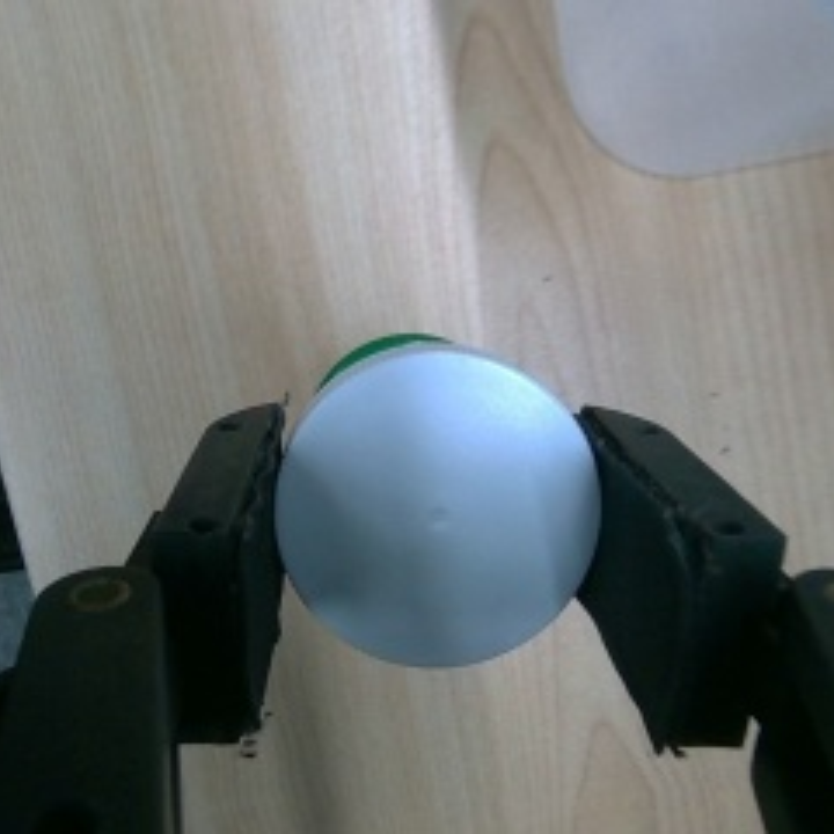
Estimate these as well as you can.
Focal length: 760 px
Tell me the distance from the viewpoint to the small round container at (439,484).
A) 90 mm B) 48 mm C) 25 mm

A) 90 mm

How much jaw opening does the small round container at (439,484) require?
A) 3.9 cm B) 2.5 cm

A) 3.9 cm

